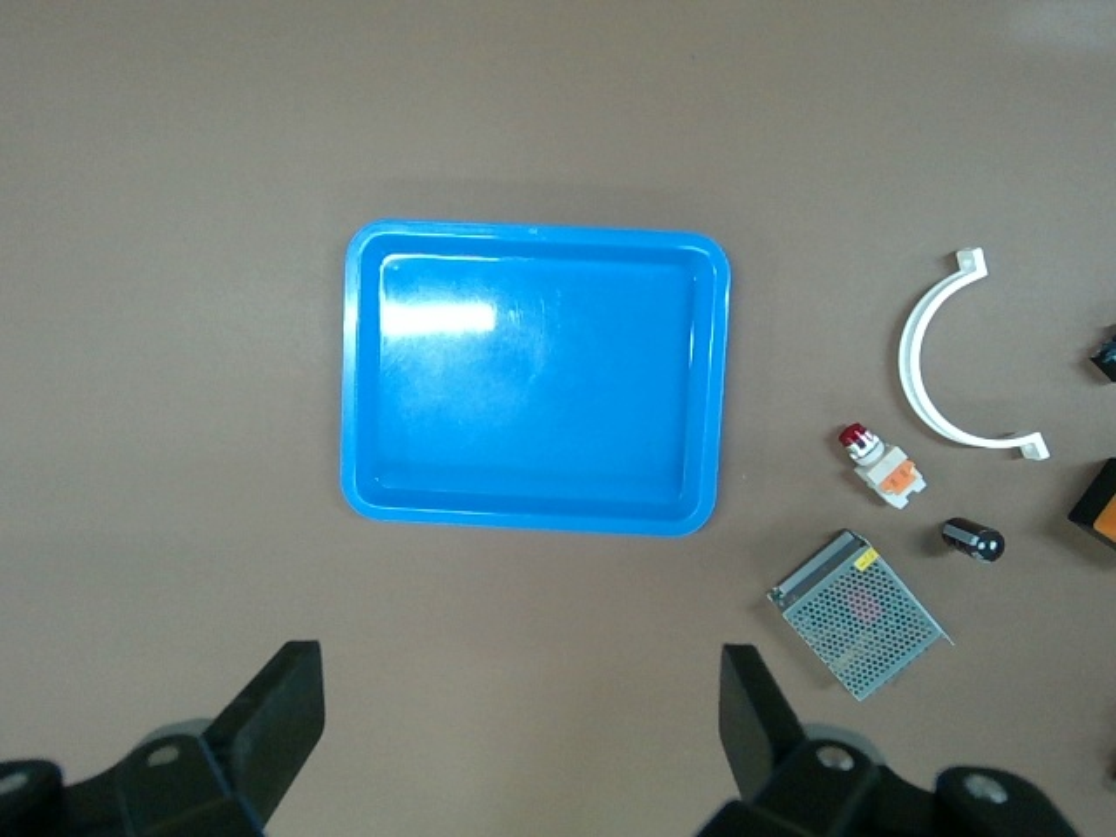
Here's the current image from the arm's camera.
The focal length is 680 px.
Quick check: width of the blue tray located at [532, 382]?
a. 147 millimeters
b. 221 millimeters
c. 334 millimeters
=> c
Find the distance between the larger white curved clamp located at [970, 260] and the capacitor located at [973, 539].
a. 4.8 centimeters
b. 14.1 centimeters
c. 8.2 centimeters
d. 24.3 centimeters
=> d
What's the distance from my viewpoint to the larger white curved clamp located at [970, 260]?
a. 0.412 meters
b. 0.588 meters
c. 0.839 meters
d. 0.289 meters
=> b
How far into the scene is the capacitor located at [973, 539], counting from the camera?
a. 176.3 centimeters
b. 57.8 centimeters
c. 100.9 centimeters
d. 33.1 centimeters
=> b
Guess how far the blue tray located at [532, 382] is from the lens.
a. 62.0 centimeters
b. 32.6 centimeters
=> a
